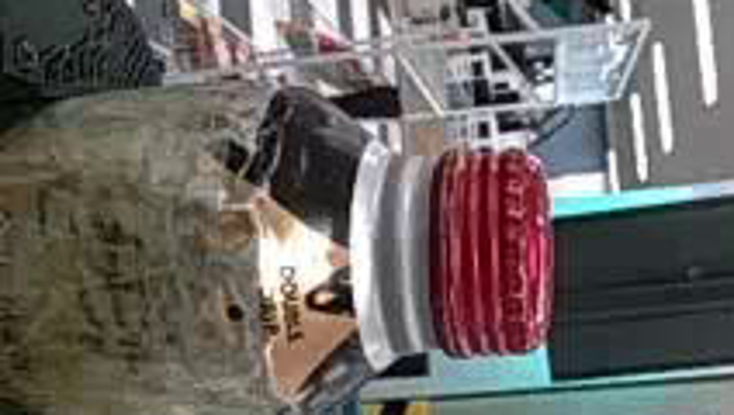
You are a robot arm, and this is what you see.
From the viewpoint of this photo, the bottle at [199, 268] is 4.7 inches away.
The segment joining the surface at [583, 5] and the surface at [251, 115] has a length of 330.7 inches.
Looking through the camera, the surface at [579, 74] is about 79.8 inches away.
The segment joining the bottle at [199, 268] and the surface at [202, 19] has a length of 74.0 inches.
